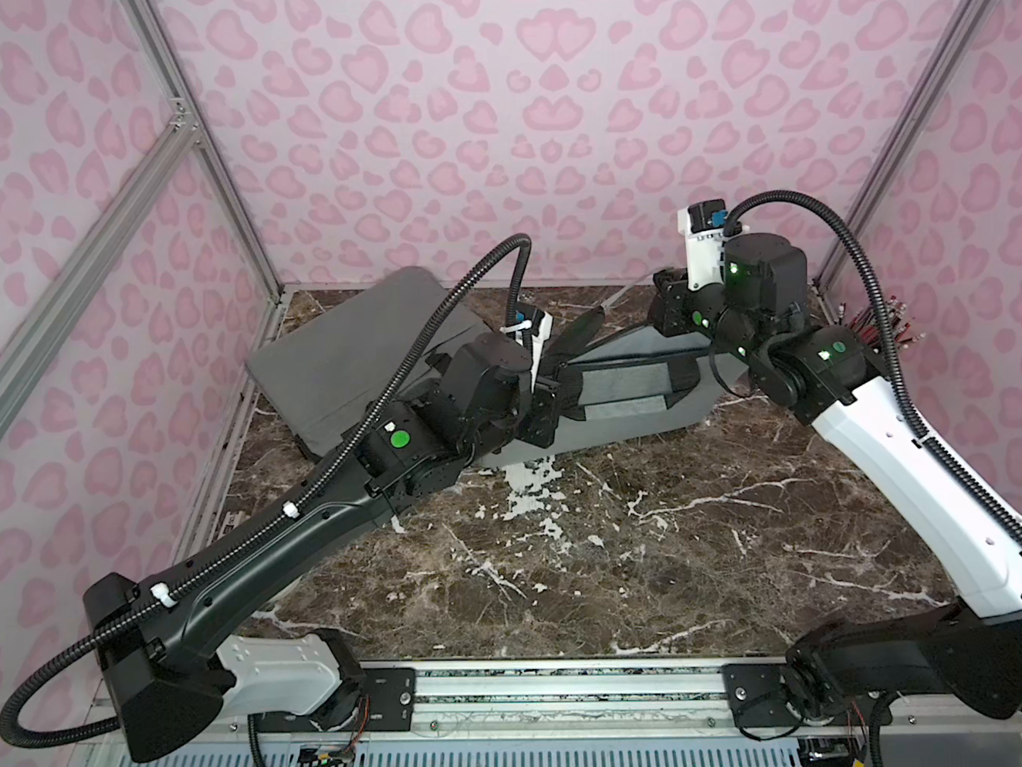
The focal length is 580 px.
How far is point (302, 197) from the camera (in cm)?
110.6
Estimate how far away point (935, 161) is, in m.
0.95
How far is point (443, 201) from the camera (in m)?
1.12
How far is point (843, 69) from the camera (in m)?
0.93
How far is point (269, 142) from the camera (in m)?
1.02
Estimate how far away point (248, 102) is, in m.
0.96
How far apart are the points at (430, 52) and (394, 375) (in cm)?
65.8
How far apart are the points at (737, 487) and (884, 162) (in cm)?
63.1
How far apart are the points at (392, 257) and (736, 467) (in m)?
0.79
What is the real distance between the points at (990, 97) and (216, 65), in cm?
116.9
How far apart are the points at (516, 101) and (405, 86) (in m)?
0.18
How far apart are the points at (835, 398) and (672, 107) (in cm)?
66.9
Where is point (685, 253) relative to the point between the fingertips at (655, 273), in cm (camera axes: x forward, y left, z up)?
-10.4, -0.8, 1.1
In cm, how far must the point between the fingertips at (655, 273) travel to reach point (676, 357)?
11.0
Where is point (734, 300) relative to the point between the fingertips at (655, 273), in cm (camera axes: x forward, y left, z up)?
-18.7, -3.0, -4.5
